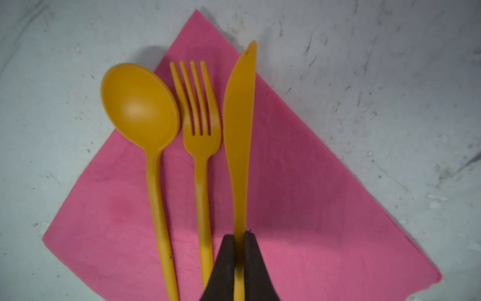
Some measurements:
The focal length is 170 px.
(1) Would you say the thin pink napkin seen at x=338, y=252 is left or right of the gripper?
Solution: Right, that's it.
